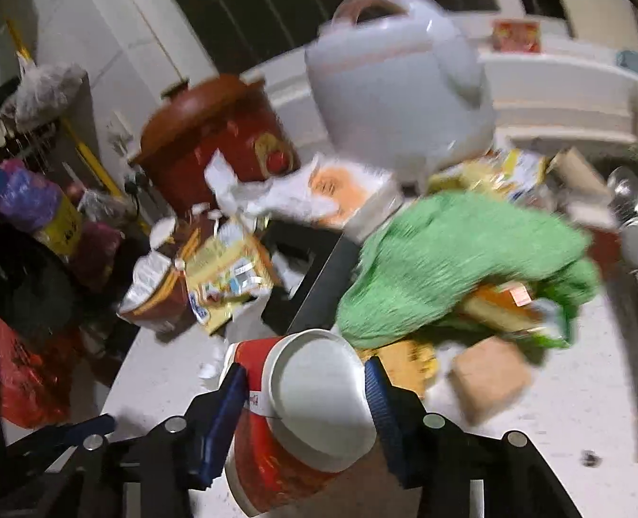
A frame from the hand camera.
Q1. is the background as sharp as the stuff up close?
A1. no, the background looks softer and blurrier than the gripper up front.

Q2. Find the real distance, not the image one, between pixel (x=497, y=233) and pixel (x=448, y=158). Measure in cm.
A2. The distance from pixel (x=497, y=233) to pixel (x=448, y=158) is 15.2 centimeters.

Q3. Between the black tray at (x=313, y=280) and pixel (x=243, y=313), what's the distance? Measure in cm.
A3. Straight-line distance, the black tray at (x=313, y=280) to pixel (x=243, y=313): 6.4 centimeters.

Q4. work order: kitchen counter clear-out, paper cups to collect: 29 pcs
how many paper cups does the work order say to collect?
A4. the work order says to collect 29 pcs.

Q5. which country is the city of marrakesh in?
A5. morocco

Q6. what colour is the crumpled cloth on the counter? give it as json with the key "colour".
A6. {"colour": "green"}

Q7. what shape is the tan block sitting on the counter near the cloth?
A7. it's roughly a cube with slightly rounded edges.

